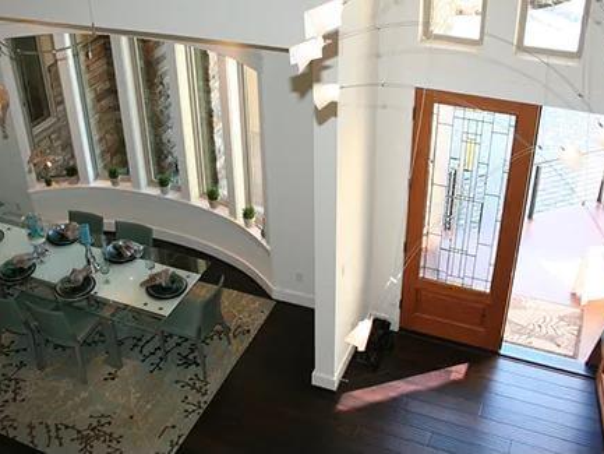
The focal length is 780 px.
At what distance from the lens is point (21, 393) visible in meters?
7.54

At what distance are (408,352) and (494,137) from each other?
2.40 m

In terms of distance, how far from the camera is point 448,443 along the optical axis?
697 cm

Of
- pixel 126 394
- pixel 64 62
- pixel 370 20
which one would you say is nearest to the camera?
pixel 370 20

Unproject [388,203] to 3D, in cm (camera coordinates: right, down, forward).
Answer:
(83, -23, 751)

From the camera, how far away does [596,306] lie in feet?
28.5

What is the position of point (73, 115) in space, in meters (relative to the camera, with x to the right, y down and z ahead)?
(-2.77, -1.35, 9.37)

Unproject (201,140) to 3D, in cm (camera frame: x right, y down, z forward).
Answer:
(-118, -101, 909)

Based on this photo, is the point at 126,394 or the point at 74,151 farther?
the point at 74,151

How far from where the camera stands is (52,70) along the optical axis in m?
9.32

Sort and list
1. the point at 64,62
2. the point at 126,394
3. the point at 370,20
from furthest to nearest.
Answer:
the point at 64,62, the point at 126,394, the point at 370,20

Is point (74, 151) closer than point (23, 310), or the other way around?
point (23, 310)

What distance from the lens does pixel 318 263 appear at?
6.82m

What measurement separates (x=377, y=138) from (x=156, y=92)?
3.21m

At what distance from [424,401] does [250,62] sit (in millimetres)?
3658

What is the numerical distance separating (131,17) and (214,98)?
2.65 m

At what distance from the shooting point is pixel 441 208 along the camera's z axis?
7.48 meters

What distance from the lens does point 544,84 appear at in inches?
246

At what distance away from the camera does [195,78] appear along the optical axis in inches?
342

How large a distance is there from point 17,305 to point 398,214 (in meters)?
3.79

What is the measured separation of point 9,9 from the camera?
655cm

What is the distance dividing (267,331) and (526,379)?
8.73ft

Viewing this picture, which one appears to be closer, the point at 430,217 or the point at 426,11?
the point at 426,11
